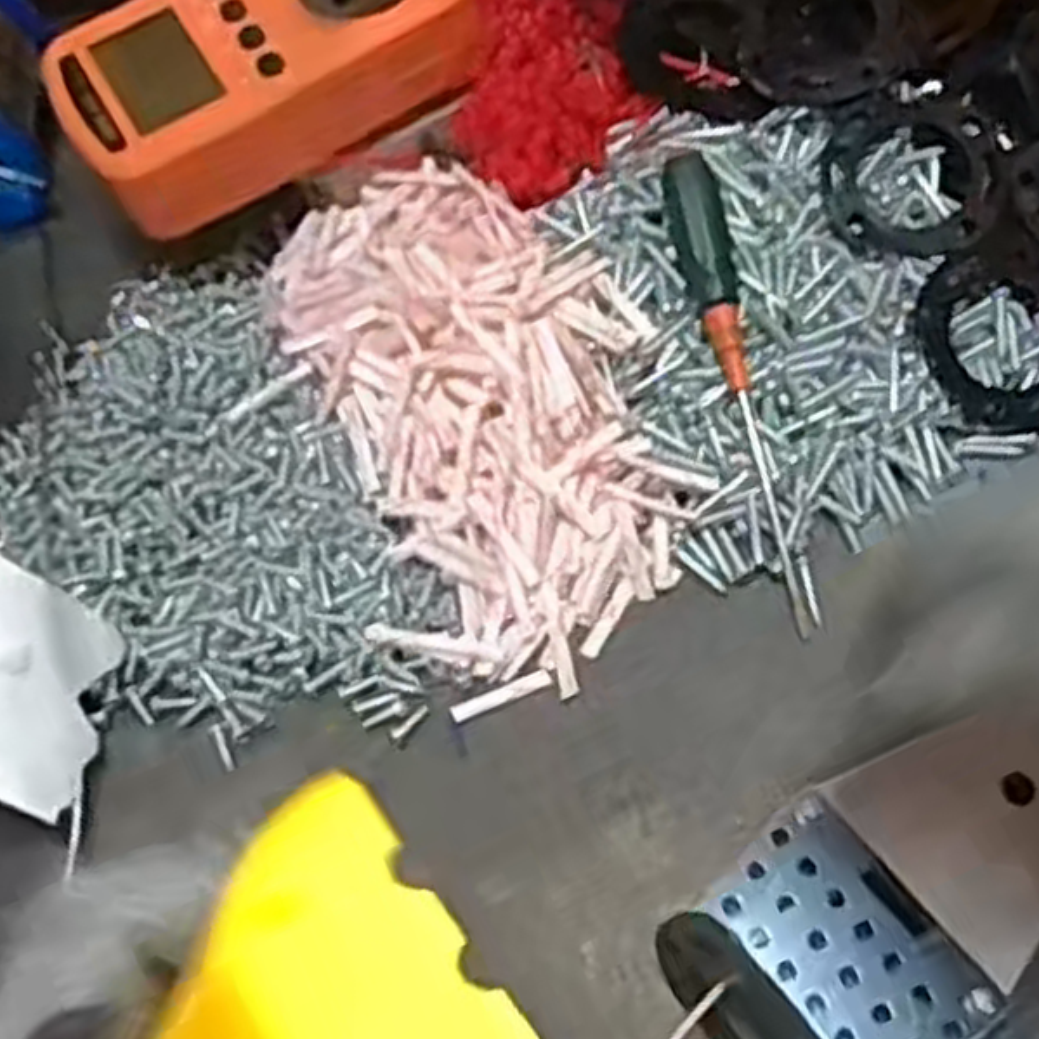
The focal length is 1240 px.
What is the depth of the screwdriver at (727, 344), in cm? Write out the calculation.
Opposite edges: (683, 147), (804, 624)
True size across the line of sight ≈ 14.8 cm
Size in the image = √((804 - 683)² + (624 - 147)²) = 492 px
Distance from the camera = focal length × true size / size in the image = 1240 × 14.8 / 492 = 37.3 cm
